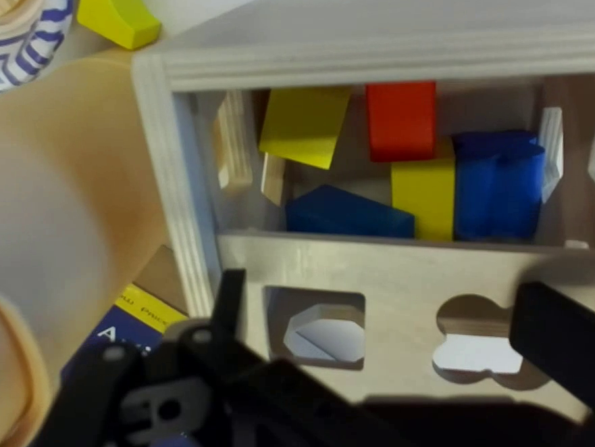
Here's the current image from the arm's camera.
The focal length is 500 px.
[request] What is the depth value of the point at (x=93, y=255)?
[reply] 15.5 cm
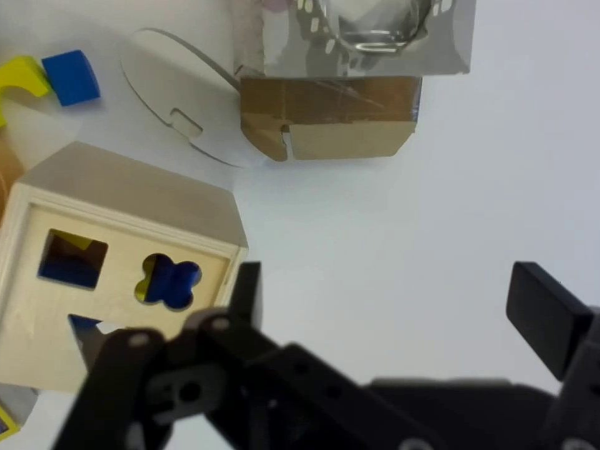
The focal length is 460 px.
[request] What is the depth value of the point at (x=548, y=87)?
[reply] 46.7 cm
